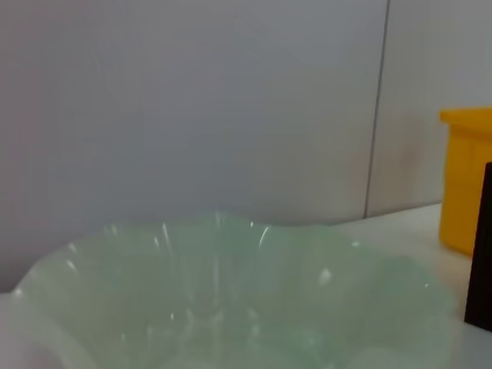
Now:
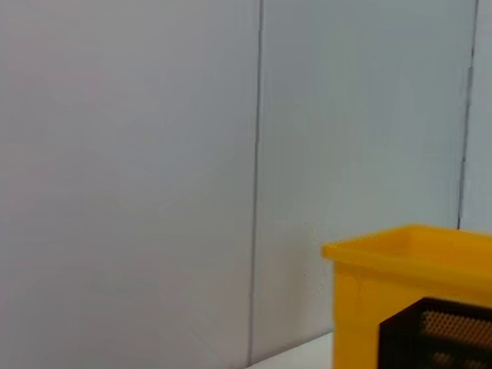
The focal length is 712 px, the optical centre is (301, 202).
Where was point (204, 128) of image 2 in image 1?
out of view
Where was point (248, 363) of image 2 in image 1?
[365, 216]
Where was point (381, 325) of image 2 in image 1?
[487, 164]
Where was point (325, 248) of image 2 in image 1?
[442, 114]
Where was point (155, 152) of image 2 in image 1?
[298, 14]
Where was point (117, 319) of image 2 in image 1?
[258, 158]
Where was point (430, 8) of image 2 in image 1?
out of view
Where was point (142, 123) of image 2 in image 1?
out of view
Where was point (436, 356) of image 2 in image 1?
out of view
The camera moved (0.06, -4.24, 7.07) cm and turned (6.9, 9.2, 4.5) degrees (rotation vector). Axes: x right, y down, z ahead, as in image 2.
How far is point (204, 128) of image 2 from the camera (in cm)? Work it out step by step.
Same point in image 1: out of view, so can't triangulate
Estimated depth ~ 54.7 cm
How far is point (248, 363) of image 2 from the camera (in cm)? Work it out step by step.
Same point in image 1: (365, 216)
Lens distortion: small
Without the rotation = (365, 216) rotated by (-6.9, -9.2, -4.5) degrees = (255, 302)
Shift in y = 302 - 363 = -61 px
Pixels from centre = 302 - 202 = 100 px
Depth = (focal length * move down - pixels from centre * move ahead) / shift = (712 * (-4.24) - 100 * 7.07) / (-61) = (-3018.88 - 707) / (-61) = -3725.88 / (-61) = 61.1 cm
